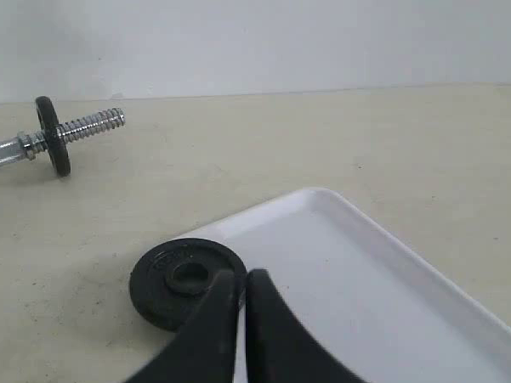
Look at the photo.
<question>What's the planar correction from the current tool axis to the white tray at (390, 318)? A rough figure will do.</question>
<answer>Shift 4 in right and 5 in down.</answer>
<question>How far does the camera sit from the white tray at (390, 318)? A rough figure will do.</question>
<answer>Approximately 12 in.</answer>
